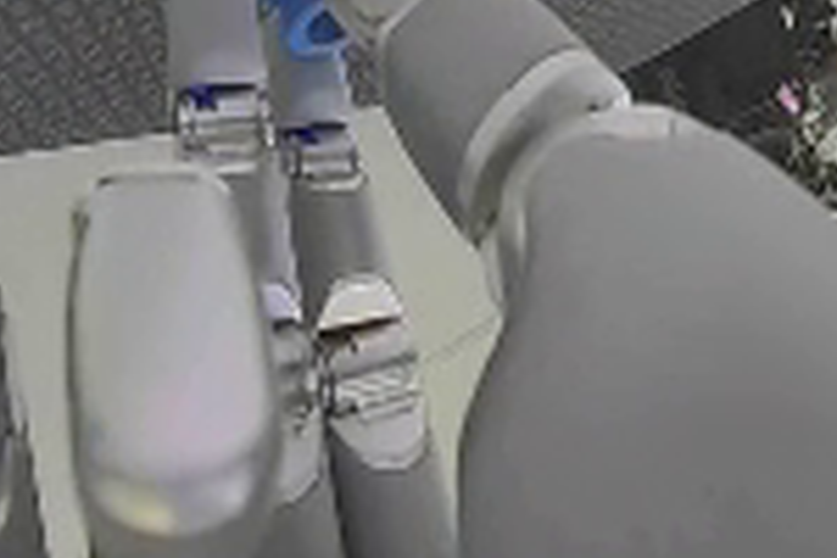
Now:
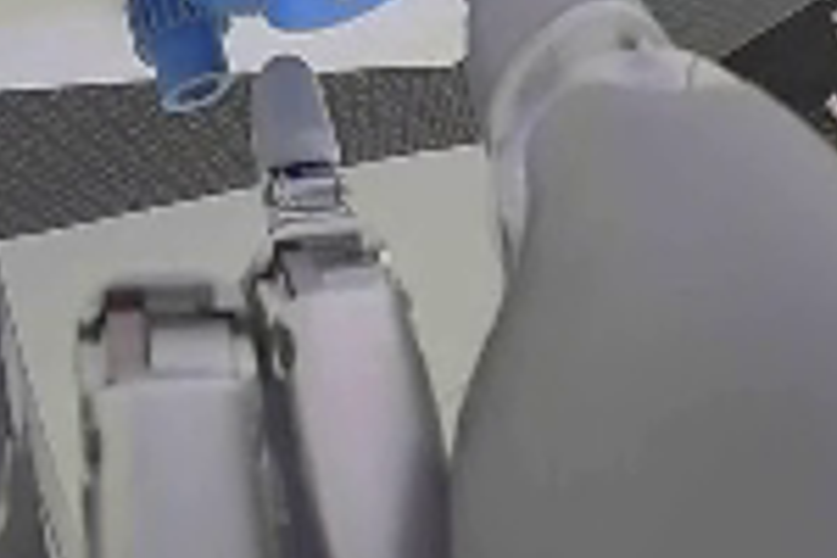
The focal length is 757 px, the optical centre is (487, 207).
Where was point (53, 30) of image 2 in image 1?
out of view
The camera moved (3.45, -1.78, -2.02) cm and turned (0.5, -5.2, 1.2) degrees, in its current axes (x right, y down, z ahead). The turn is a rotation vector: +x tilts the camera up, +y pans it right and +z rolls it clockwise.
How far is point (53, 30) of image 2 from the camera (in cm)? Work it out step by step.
Same point in image 1: out of view, so can't triangulate
Depth: about 15.1 cm
